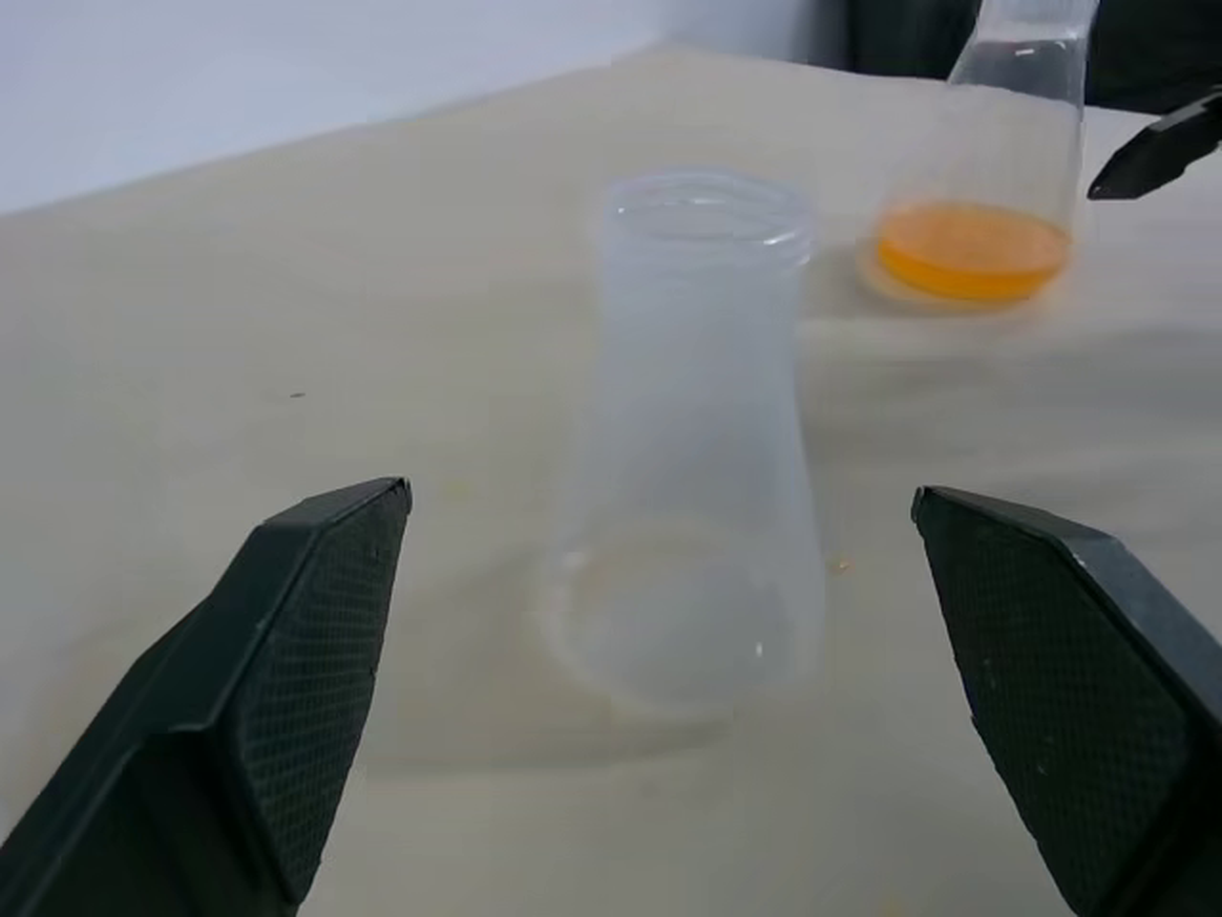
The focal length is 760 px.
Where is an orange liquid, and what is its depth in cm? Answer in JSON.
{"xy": [982, 253], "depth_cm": 36.4}
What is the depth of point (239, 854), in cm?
6.1
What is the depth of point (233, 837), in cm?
6.0
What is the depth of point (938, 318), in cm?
36.8
